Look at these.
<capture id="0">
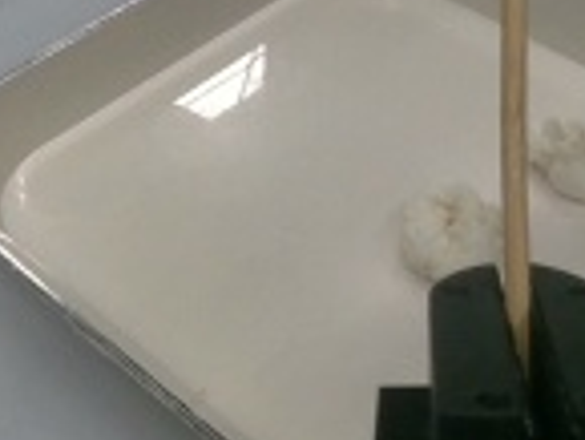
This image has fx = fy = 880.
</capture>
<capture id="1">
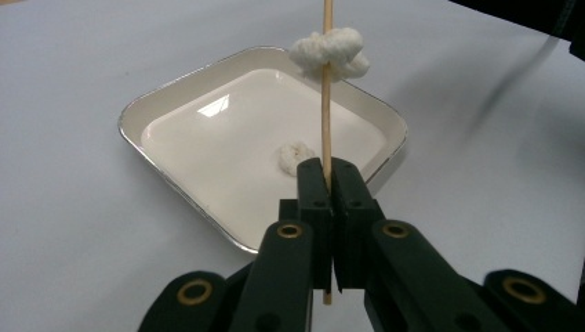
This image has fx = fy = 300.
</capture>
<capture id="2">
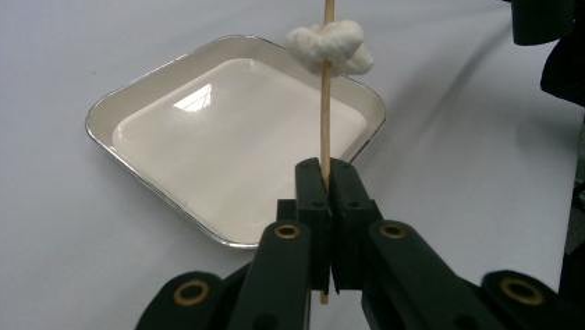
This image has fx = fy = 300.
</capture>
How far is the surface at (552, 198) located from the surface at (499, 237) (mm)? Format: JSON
{"value_mm": 56}
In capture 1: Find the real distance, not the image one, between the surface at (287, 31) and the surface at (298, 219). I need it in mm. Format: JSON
{"value_mm": 290}
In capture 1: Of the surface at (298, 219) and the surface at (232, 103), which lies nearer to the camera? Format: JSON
{"value": "surface at (298, 219)"}
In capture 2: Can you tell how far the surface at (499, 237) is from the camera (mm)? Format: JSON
{"value_mm": 168}
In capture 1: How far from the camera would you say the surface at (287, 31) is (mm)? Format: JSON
{"value_mm": 321}
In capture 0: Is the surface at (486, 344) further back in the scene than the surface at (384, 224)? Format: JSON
{"value": false}
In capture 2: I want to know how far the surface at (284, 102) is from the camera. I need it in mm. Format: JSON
{"value_mm": 224}
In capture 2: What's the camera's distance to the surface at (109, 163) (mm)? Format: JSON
{"value_mm": 178}
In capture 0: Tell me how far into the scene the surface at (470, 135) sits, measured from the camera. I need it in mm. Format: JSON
{"value_mm": 214}
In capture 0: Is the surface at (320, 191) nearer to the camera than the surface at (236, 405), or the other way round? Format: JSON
{"value": "surface at (236, 405)"}
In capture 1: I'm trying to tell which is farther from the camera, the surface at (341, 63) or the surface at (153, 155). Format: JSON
{"value": "surface at (153, 155)"}
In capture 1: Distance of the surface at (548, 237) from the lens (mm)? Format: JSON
{"value_mm": 180}
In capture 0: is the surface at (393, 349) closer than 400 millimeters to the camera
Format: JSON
{"value": true}
